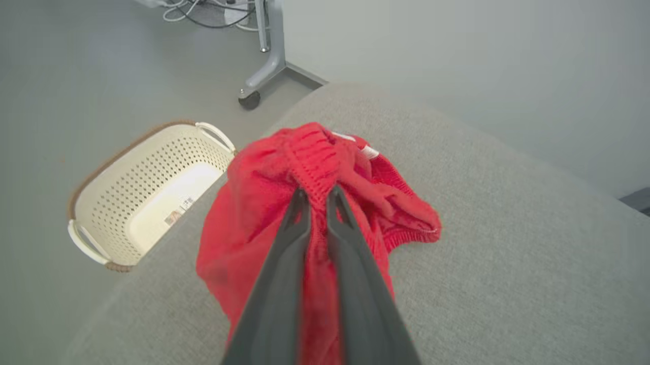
Q: Estimate depth: the cream perforated basket seen at (148, 188). (in millimeters)
A: 590mm.
Q: Estimate depth: the grey cloth table seen at (508, 243). (in millimeters)
A: 233mm.
Q: Estimate depth: the wheeled stand leg seen at (276, 50). (in millimeters)
A: 794mm.
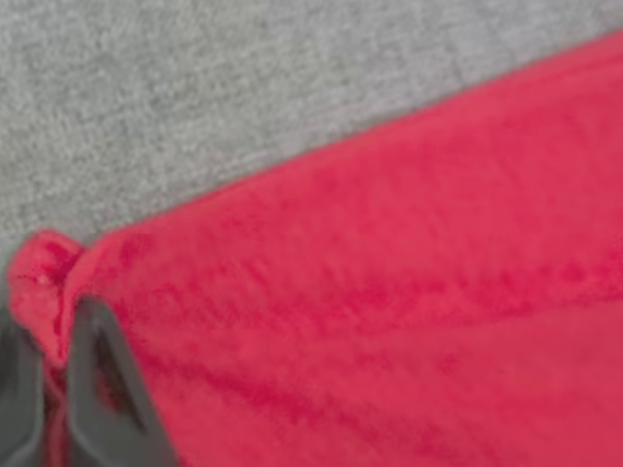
Q: Estimate depth: the garment seen at (545, 430). (in millimeters)
A: 112mm.
Q: Estimate depth: the point at (299, 65). (in millimeters)
A: 107mm.
Q: Estimate depth: the point at (171, 386). (in millimeters)
A: 92mm.
